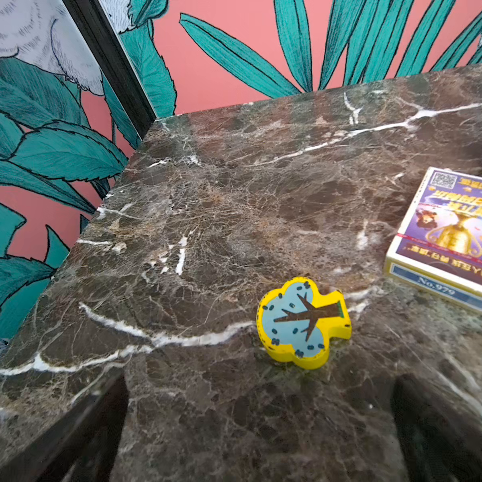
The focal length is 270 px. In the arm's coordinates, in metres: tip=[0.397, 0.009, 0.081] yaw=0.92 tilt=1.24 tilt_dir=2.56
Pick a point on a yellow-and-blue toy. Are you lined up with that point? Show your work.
Yellow-and-blue toy: pixel (303, 317)
Spot straight below the gripper: (283, 426)
Offset right in the image ≈ 0.019 m
Offset up in the image ≈ 0.048 m
Image right, in the arm's axes = (cos(yaw), sin(yaw)) = (cos(0.92), sin(0.92)) = (0.606, 0.796)
Image up, in the arm's axes = (-sin(yaw), cos(yaw)) = (-0.796, 0.606)
Move = offset right · image right + offset up · image up = 0.019 · (0.606, 0.796) + 0.048 · (-0.796, 0.606) = (-0.027, 0.044) m
New position = tip + move = (0.397, 0.009) + (-0.027, 0.044) = (0.370, 0.053) m
Length of the move = √((-0.027)² + 0.044²) = 0.052 m
Lined up (within 0.02 m)? 0.052 ≥ 0.02, so no
